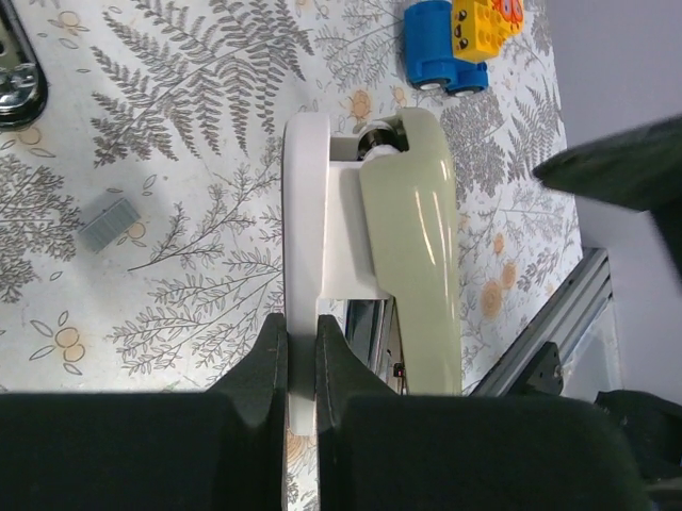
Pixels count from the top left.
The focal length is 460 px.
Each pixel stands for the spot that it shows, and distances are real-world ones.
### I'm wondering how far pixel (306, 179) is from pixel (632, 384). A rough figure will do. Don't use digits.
eighty-two centimetres

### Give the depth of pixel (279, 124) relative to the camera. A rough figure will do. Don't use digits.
twenty-eight centimetres

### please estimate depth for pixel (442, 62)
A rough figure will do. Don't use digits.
thirty-four centimetres

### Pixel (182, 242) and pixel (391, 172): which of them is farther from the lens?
pixel (182, 242)

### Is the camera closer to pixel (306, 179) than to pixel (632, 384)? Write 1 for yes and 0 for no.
1

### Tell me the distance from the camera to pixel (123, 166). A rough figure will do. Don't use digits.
twenty-one centimetres

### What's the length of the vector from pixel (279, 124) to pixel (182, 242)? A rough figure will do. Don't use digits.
ten centimetres

